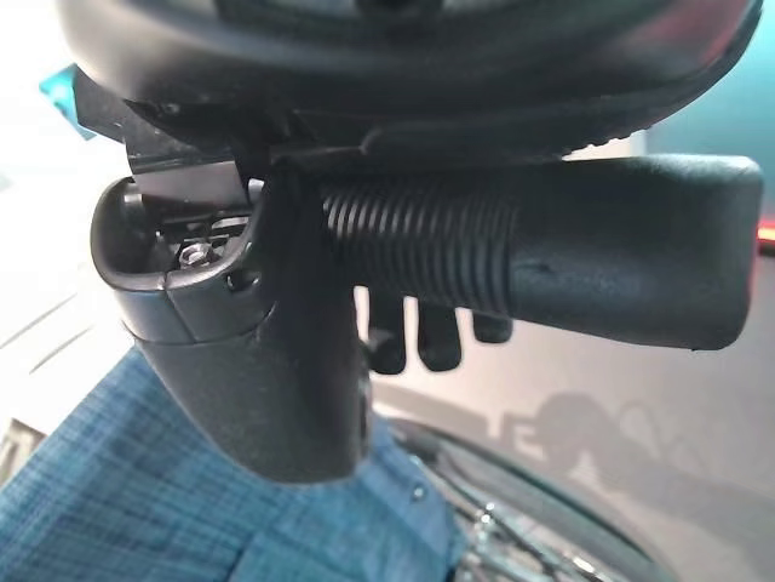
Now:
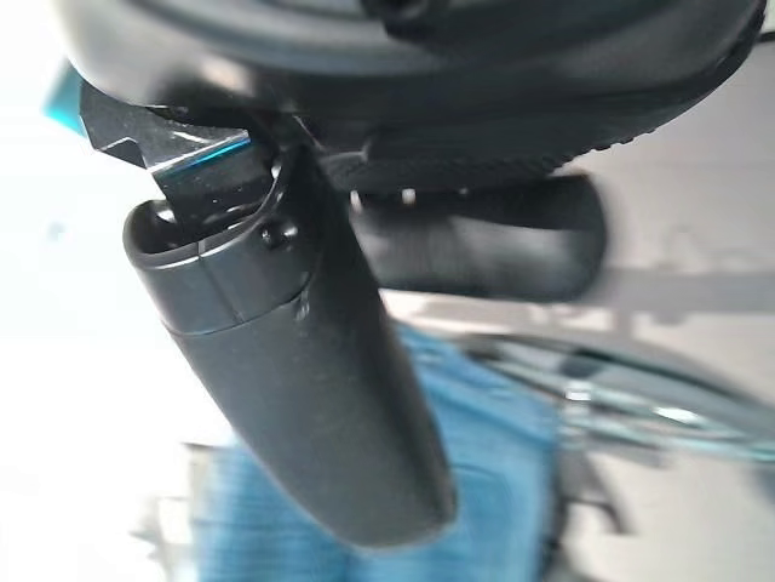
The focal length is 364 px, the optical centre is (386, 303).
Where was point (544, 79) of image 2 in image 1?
on the gripper
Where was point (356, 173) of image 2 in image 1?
on the gripper
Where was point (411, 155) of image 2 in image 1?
on the gripper
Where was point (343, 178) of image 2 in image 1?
on the gripper
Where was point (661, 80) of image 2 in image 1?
on the gripper
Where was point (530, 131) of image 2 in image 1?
on the gripper
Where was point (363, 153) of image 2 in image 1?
on the gripper
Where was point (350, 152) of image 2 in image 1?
on the gripper
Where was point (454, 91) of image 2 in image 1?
on the gripper
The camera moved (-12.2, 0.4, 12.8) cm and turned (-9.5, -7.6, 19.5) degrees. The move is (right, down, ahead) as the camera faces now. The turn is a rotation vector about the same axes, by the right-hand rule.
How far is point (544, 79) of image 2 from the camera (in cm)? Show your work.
Match in image 1: it moves with the camera, so can't triangulate
Estimated depth: about 4.6 cm
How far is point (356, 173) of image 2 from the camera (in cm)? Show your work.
Match in image 1: it moves with the camera, so can't triangulate
Estimated depth: about 7.9 cm
